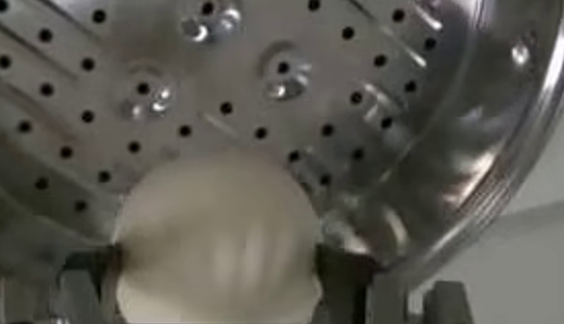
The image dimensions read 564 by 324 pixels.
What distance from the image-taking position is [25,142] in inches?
13.07

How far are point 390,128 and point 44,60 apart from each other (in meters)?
0.189

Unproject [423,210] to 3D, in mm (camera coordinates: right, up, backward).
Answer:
(70, -24, -362)

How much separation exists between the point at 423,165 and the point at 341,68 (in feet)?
0.229

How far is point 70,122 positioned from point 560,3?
23.2 cm

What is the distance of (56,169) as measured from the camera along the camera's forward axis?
0.344 metres

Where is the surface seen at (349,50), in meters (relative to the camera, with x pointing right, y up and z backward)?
(0.034, 0.058, -0.357)

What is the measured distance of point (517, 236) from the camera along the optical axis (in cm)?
63.3

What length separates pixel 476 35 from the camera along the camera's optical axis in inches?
14.30

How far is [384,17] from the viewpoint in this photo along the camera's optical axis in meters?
0.353

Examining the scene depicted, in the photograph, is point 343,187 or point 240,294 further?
point 343,187

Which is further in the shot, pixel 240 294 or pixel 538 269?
pixel 538 269

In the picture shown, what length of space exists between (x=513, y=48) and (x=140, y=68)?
0.590 ft

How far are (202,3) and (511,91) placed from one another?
15.3 centimetres

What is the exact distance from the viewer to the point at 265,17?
33.6cm

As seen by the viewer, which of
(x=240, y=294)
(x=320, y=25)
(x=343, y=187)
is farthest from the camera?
(x=343, y=187)

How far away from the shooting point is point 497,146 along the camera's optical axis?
33.8 cm

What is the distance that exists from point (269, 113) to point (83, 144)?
0.099 metres

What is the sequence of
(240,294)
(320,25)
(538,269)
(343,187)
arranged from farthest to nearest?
1. (538,269)
2. (343,187)
3. (320,25)
4. (240,294)

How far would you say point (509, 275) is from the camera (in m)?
0.591

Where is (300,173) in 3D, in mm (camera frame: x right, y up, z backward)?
(9, -6, -384)

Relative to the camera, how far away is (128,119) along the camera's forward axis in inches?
13.47
